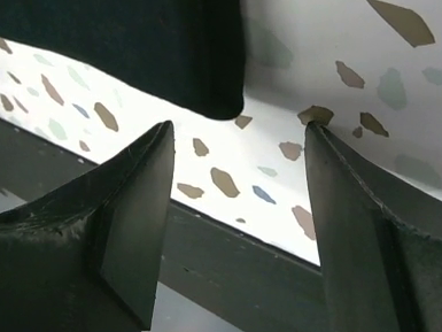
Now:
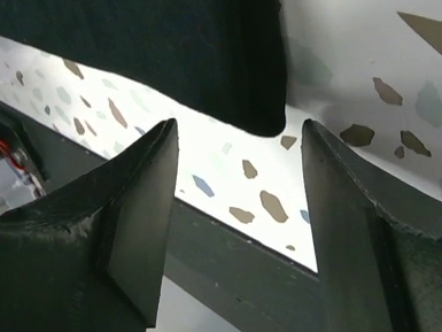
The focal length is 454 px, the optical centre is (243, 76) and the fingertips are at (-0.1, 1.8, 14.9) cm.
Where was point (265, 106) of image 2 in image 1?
[223, 89]
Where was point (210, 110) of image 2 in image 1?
[166, 95]
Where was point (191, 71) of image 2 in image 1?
[145, 55]
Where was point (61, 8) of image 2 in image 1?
out of view
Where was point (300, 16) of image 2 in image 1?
out of view
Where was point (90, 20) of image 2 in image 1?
out of view
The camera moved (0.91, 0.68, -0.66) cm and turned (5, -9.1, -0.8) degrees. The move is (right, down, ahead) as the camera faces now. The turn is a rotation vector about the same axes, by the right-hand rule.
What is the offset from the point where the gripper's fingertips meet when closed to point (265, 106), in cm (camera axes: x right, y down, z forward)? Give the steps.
In image 1: (223, 89)
Lens distortion: small
Without the rotation = (223, 89) rotated by (-5, 9.1, 0.8) degrees = (295, 129)
Disparity in x = 295 − 265 = 30 px
Pixels from centre = 295 − 243 = 52 px
Depth = (focal length × move right − pixels from centre × move ahead) / disparity = (454 × 0.91 − 52 × (-0.66)) / 30 = (413.14 − (-34.32)) / 30 = 447.46 / 30 = 14.9 cm
Right of the camera = (x − centre x) × depth / focal length = (265 − 243) × 14.9 / 454 = 0.7 cm
Down from the camera = (y − centre y) × depth / focal length = (106 − 76) × 14.9 / 454 = 1.0 cm
Offset = (right, down, depth) − fingertips = (0.7, 1.0, 14.9) − (-0.1, 1.8, 14.9) = (0.8, -0.8, 0.0) cm
If I closed now, would that point be between the fingertips? maybe
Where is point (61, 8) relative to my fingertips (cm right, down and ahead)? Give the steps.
In image 1: out of view, so can't triangulate
Depth ≈ 20.2 cm
Right of the camera = (x − centre x) × depth / focal length = (61 − 243) × 20.2 / 454 = -8.1 cm
Down from the camera = (y − centre y) × depth / focal length = (8 − 76) × 20.2 / 454 = -3.0 cm
Offset = (right, down, depth) − fingertips = (-8.1, -3.0, 20.2) − (-0.1, 1.8, 14.9) = (-8.0, -4.8, 5.3) cm
If I closed now, would that point be between the fingertips? no
